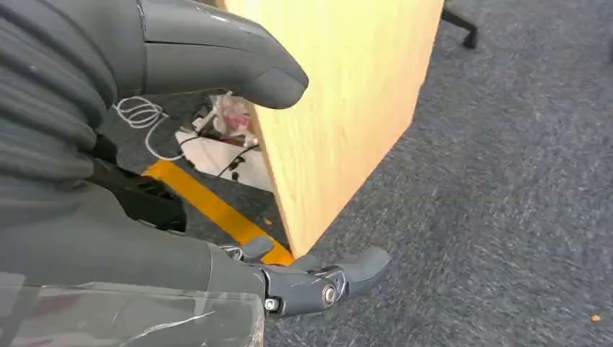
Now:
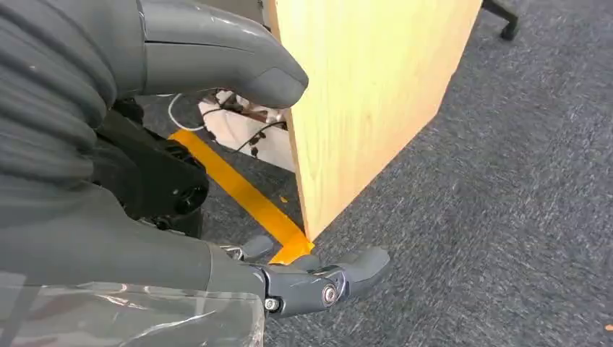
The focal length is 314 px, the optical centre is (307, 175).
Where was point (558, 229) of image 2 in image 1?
[537, 225]
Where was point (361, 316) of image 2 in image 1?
[356, 332]
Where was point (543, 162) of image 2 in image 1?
[515, 161]
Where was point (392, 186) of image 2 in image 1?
[375, 198]
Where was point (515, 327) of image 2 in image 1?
[506, 327]
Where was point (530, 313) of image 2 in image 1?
[520, 311]
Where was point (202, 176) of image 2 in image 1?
[180, 209]
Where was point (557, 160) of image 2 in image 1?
[529, 159]
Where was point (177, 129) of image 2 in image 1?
[155, 160]
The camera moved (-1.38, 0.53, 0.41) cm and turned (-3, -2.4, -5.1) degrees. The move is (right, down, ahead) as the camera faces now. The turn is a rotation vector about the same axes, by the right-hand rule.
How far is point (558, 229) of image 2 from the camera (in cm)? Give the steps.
Same point in image 1: (537, 225)
Lens distortion: small
Without the rotation = (537, 225) rotated by (3, 2.4, 5.1) degrees = (551, 231)
Shift in x = 551 − 558 = -7 px, too small to triangulate
Depth ≈ 69.1 cm
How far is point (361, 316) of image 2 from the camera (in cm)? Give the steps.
Same point in image 1: (356, 332)
Lens distortion: small
Without the rotation = (356, 332) rotated by (3, 2.4, 5.1) degrees = (355, 317)
Shift in x = 355 − 361 = -6 px, too small to triangulate
Depth ≈ 61.1 cm
